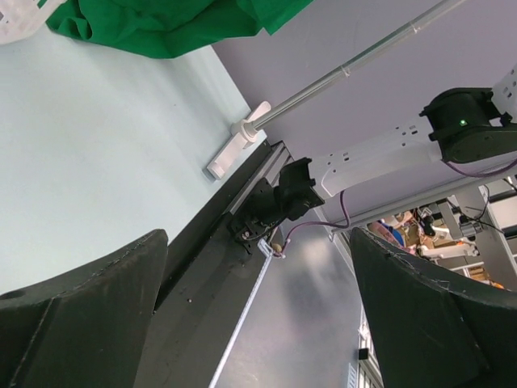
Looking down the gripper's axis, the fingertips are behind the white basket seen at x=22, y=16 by 24 centimeters.
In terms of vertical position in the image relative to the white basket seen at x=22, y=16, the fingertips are further down.
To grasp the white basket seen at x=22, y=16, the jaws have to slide left.
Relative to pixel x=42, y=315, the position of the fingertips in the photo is higher.
